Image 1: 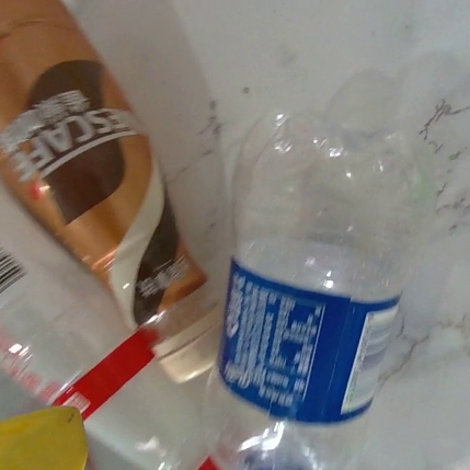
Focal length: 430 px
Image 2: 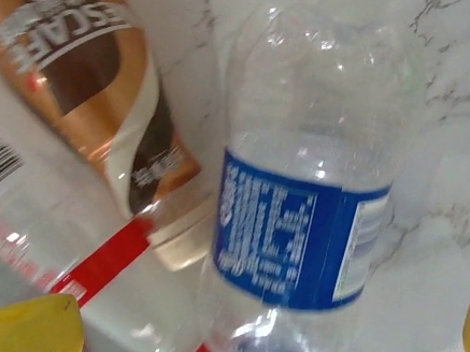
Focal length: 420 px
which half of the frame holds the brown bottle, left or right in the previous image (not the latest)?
left

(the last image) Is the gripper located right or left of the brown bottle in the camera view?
right

